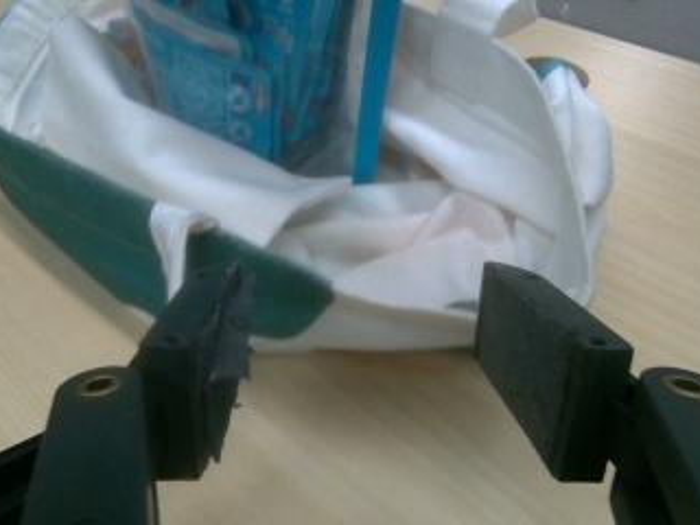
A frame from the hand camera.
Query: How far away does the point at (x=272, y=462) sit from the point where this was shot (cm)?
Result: 18.2
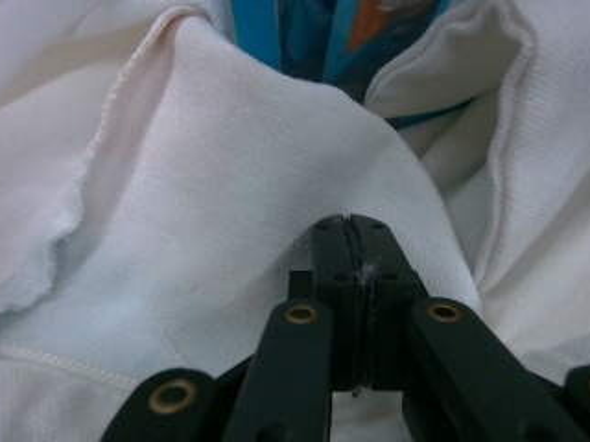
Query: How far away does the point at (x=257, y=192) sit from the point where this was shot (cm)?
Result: 13.7
